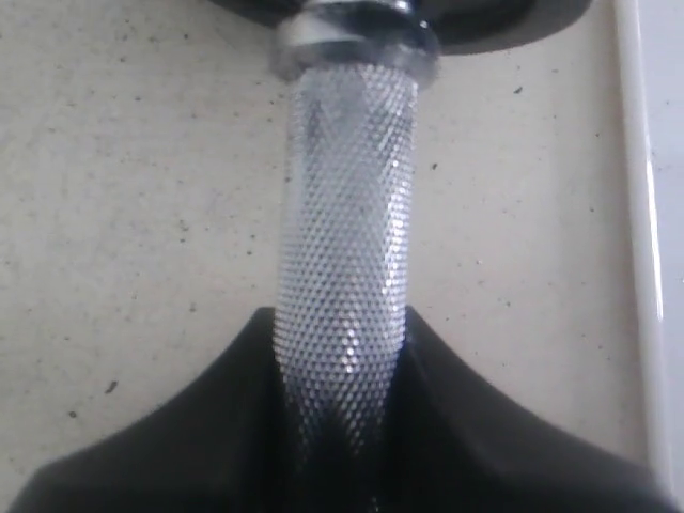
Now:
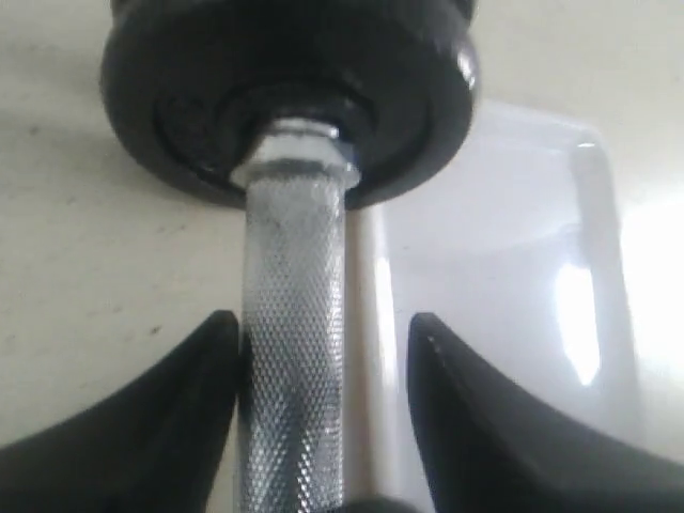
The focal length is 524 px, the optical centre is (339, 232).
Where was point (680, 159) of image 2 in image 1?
out of view
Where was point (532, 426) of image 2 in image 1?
on the gripper
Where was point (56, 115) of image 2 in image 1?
out of view
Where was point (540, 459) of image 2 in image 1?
on the gripper
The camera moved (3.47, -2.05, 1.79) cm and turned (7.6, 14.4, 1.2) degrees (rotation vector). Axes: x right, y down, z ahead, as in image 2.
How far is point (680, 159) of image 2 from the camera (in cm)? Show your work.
In image 1: out of view, so can't triangulate
Depth by eye ≈ 34.8 cm
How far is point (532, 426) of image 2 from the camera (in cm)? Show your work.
In image 1: it moves with the camera, so can't triangulate
Depth by eye ≈ 7.0 cm
